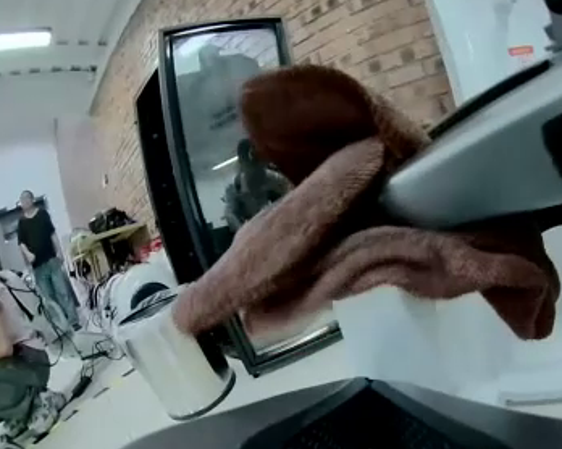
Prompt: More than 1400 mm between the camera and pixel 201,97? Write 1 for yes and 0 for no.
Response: 0

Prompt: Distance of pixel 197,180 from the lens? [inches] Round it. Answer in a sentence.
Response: From where the picture was taken, pixel 197,180 is about 27 in away.

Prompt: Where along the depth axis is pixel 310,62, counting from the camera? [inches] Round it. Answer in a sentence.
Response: Along the camera's viewing axis, pixel 310,62 is 32 in out.

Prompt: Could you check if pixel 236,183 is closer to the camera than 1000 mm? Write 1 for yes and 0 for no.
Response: 1

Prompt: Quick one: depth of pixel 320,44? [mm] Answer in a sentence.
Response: The depth of pixel 320,44 is 782 mm.

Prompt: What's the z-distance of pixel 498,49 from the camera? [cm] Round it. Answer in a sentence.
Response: The camera sees pixel 498,49 at a depth of 20 cm.

